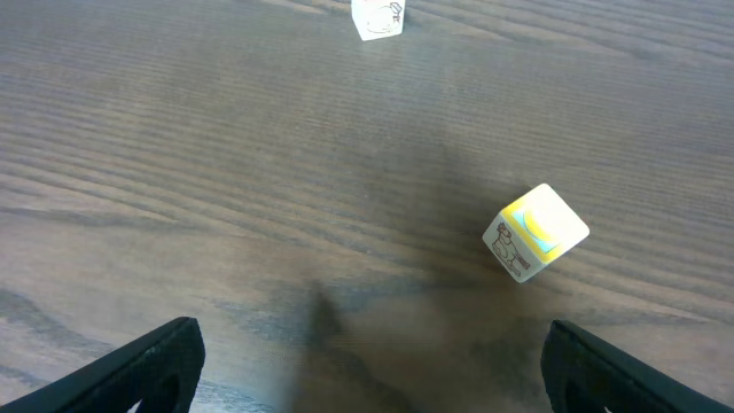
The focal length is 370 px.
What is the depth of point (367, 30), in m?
0.256
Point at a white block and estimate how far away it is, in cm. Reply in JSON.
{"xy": [536, 230], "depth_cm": 16.3}
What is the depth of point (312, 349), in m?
0.170
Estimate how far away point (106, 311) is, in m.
0.176
